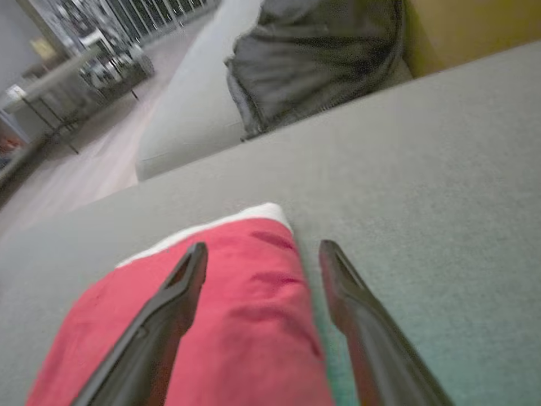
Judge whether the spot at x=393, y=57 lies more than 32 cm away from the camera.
yes
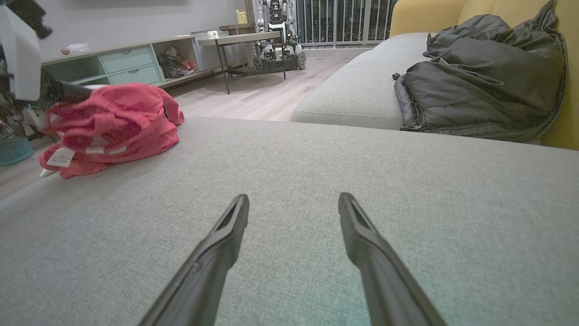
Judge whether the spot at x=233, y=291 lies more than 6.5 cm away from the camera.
yes
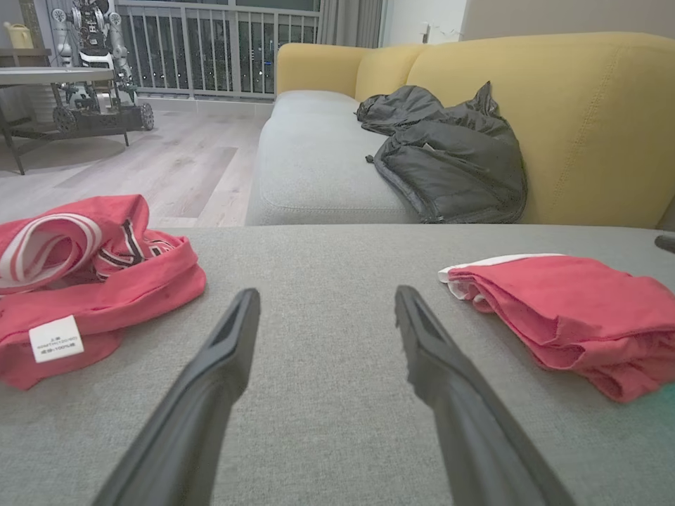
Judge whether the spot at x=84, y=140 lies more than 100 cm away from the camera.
yes
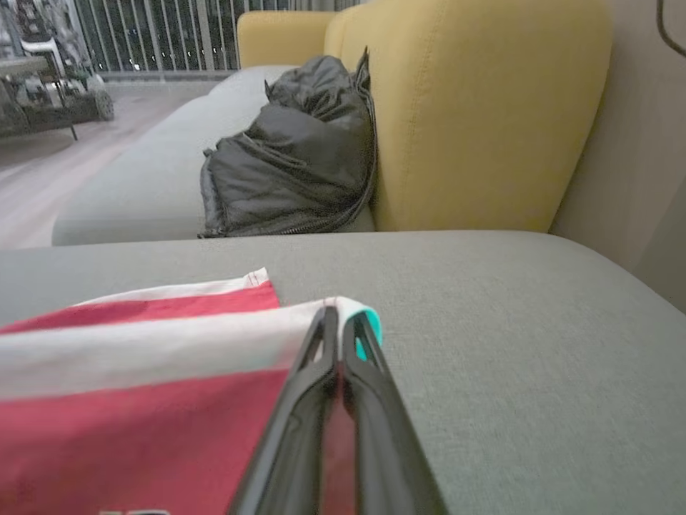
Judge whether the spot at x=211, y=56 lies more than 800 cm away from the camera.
no
